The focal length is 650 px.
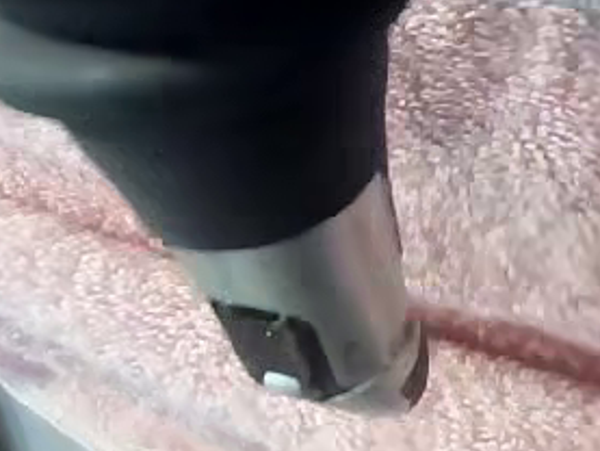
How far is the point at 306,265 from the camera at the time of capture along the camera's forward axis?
73mm

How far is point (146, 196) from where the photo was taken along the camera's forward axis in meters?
0.067

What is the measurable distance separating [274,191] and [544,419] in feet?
0.307

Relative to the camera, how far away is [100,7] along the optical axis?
5.1 cm

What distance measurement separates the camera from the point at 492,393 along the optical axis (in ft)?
0.446

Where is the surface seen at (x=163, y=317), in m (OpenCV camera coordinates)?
(-0.029, 0.019, 0.156)

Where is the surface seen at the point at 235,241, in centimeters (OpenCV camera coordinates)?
(-0.6, 0.1, 7.0)

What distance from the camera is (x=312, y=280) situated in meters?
0.074

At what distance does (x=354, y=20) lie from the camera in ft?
0.184

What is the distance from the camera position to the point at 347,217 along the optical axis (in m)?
0.074

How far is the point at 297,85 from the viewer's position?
58mm

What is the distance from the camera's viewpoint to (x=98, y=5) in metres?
0.051

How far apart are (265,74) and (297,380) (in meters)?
0.042

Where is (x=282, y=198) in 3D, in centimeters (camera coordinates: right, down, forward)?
(-0.2, -0.3, 6.7)
